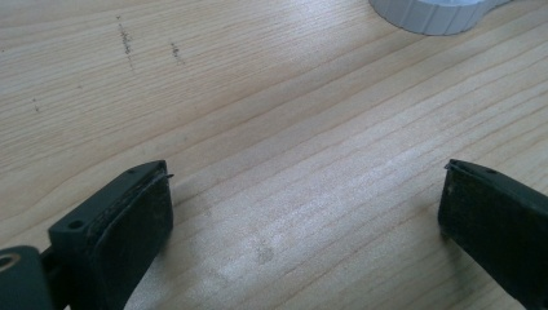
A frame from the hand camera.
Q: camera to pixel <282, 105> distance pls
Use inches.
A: Approximately 4.7 in
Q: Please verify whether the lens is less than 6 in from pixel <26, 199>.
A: Yes
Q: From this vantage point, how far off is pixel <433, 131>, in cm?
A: Approximately 11.3 cm
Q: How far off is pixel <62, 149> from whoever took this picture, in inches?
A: Approximately 4.4 in
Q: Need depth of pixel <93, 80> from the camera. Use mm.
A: Approximately 127 mm
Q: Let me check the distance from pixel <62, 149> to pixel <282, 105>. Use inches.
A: Approximately 3.6 in
